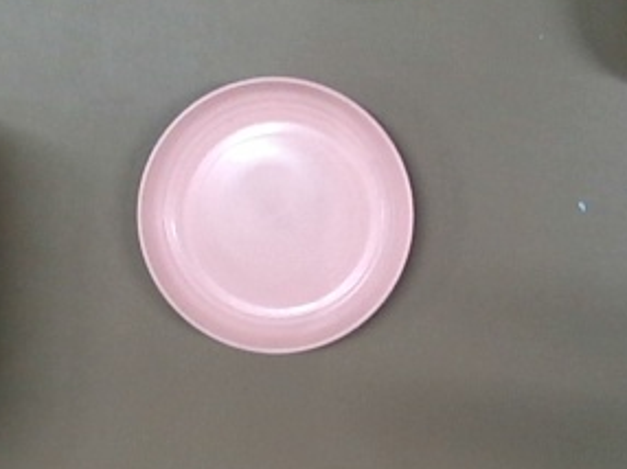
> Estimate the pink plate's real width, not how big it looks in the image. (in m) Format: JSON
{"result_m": 0.20}
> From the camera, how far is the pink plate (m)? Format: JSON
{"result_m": 0.63}
